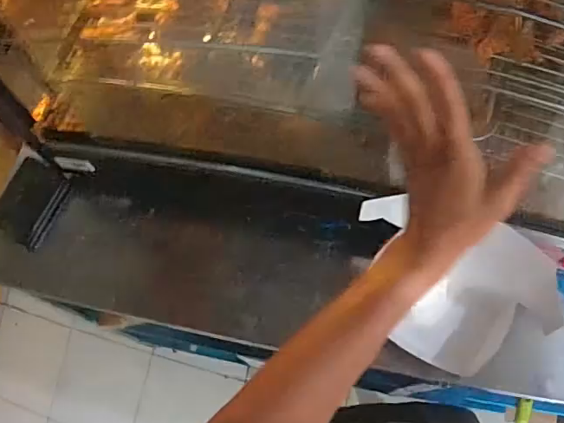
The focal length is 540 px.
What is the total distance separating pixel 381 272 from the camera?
411 mm

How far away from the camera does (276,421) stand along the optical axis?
0.39 metres

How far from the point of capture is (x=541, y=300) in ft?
1.77

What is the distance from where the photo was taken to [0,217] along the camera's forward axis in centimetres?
89.6

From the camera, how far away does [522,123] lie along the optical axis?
62.7 centimetres

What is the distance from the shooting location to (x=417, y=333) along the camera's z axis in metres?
0.67

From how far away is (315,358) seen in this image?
40.4 centimetres
